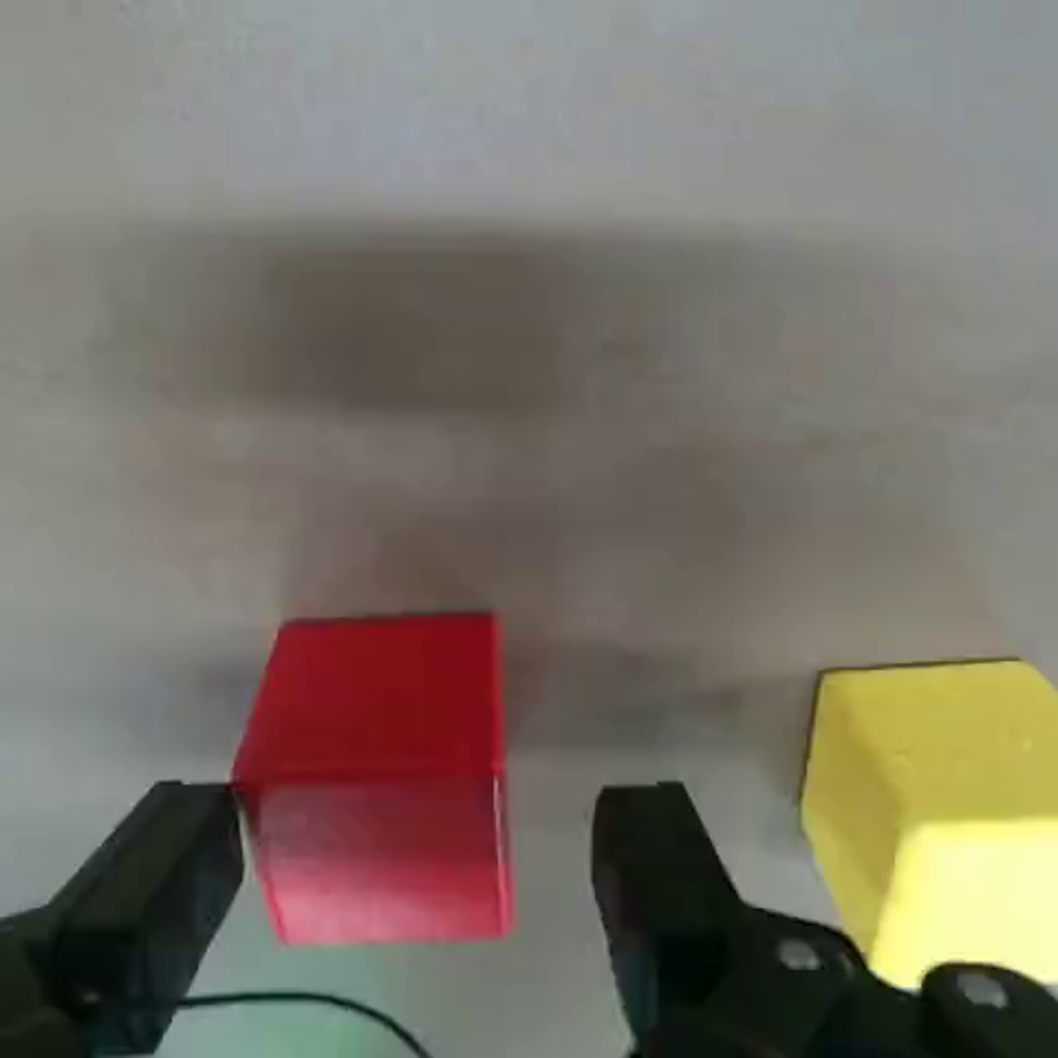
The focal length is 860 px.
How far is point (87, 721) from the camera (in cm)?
20.7
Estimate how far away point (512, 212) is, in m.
0.15
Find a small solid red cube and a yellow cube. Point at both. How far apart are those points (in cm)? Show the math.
Small solid red cube: pixel (371, 759), depth ≈ 14.8 cm
Yellow cube: pixel (979, 827), depth ≈ 15.5 cm
Gap across the image ≈ 11.2 cm
Depth gap = 15.5 - 14.8 = 0.7 cm
Straight-line distance = √(gap across the image² + depth gap²) = √(11.2² + 0.7²) = 11.2 cm
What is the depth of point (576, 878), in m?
0.23
